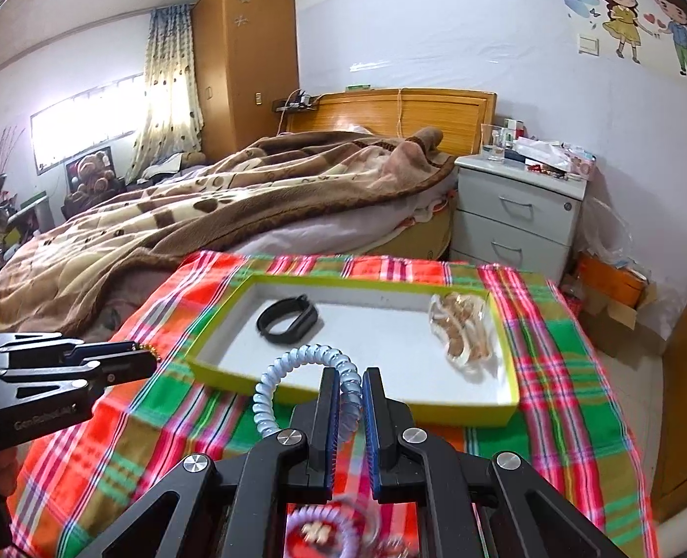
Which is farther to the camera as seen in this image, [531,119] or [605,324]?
[531,119]

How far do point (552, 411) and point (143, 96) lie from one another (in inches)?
112.59

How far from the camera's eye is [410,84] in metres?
1.327

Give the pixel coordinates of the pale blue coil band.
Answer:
(300, 369)

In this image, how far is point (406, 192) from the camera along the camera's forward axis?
0.741 metres

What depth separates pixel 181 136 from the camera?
2.120m

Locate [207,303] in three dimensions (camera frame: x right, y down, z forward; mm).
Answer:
(-175, 30, 364)

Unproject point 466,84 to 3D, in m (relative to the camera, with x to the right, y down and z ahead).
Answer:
(0.558, -0.915, 1.117)

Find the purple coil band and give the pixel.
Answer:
(321, 544)

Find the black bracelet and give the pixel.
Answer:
[287,318]

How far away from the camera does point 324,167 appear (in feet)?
3.649

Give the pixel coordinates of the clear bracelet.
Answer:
(461,332)

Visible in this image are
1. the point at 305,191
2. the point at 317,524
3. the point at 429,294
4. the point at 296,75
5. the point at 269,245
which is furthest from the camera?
the point at 296,75

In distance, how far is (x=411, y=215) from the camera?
2.810 feet

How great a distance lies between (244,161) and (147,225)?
662mm

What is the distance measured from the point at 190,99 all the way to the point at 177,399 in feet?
8.633

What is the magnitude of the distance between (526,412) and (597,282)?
93.1 cm

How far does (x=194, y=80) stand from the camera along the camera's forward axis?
1915 millimetres

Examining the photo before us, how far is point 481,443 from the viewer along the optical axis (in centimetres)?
18.8

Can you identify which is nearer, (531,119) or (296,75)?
(531,119)

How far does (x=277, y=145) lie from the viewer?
1389 millimetres
